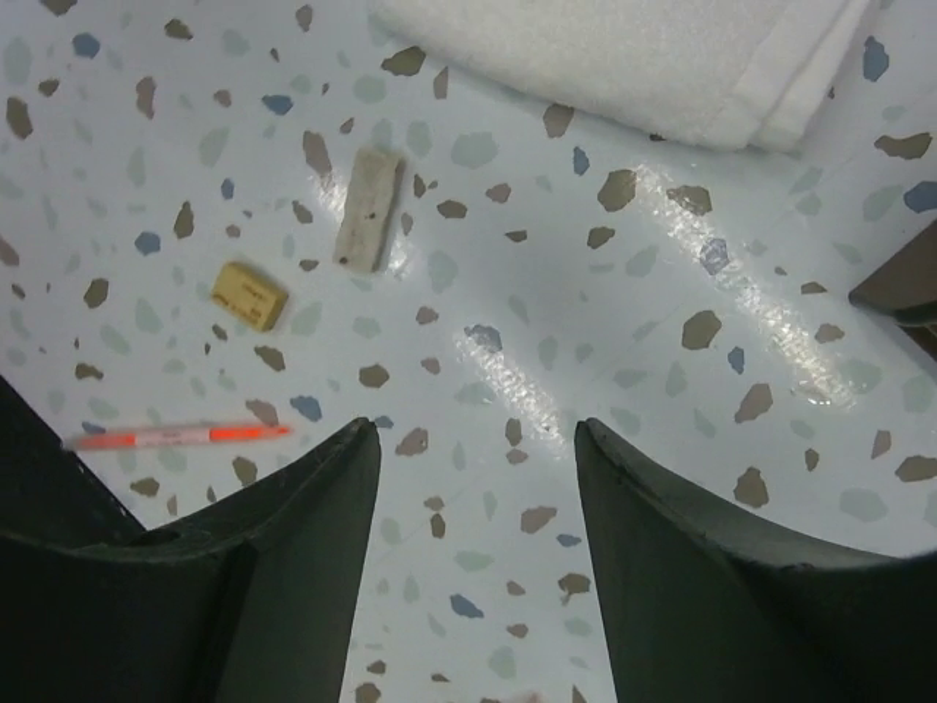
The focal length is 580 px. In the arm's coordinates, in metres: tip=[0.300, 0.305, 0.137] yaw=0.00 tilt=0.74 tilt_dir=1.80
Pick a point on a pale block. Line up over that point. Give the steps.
Pale block: pixel (368, 210)
Where the gripper would land: (533, 356)
Offset right in the image ~ -0.075 m
Offset up in the image ~ 0.067 m
Image right, in the arm's axes = (cos(yaw), sin(yaw)) = (cos(0.00), sin(0.00)) = (1.000, 0.000)
Image up, in the arm's axes = (-sin(yaw), cos(yaw)) = (0.000, 1.000)
Move = offset right * image right + offset up * image up = -0.075 * (1.000, 0.000) + 0.067 * (0.000, 1.000) = (-0.075, 0.067) m
Goal = tip + move = (0.300, 0.305) + (-0.075, 0.067) = (0.225, 0.372) m
Length of the move = sqrt((-0.075)**2 + 0.067**2) = 0.101 m
Lined up before moving (within 0.02 m)? 0.101 >= 0.02, so no
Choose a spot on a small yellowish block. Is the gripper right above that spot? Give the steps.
Small yellowish block: pixel (248, 295)
Where the gripper would land: (533, 356)
Offset right in the image ~ -0.139 m
Offset up in the image ~ 0.028 m
Image right, in the arm's axes = (cos(yaw), sin(yaw)) = (cos(0.00), sin(0.00)) = (1.000, 0.000)
Image up, in the arm's axes = (-sin(yaw), cos(yaw)) = (0.000, 1.000)
Move = offset right * image right + offset up * image up = -0.139 * (1.000, 0.000) + 0.028 * (0.000, 1.000) = (-0.139, 0.028) m
Goal = tip + move = (0.300, 0.305) + (-0.139, 0.028) = (0.161, 0.333) m
Length of the move = sqrt((-0.139)**2 + 0.028**2) = 0.142 m
Lined up (within 0.02 m)? 0.142 >= 0.02, so no
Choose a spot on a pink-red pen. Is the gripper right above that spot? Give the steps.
Pink-red pen: pixel (176, 435)
Where the gripper would land: (533, 356)
Offset right in the image ~ -0.200 m
Offset up in the image ~ -0.051 m
Image right, in the arm's axes = (cos(yaw), sin(yaw)) = (cos(0.00), sin(0.00)) = (1.000, 0.000)
Image up, in the arm's axes = (-sin(yaw), cos(yaw)) = (0.000, 1.000)
Move = offset right * image right + offset up * image up = -0.200 * (1.000, 0.000) + (-0.051) * (0.000, 1.000) = (-0.200, -0.051) m
Goal = tip + move = (0.300, 0.305) + (-0.200, -0.051) = (0.100, 0.254) m
Length of the move = sqrt((-0.200)**2 + (-0.051)**2) = 0.206 m
Lined up (within 0.02 m)? 0.206 >= 0.02, so no
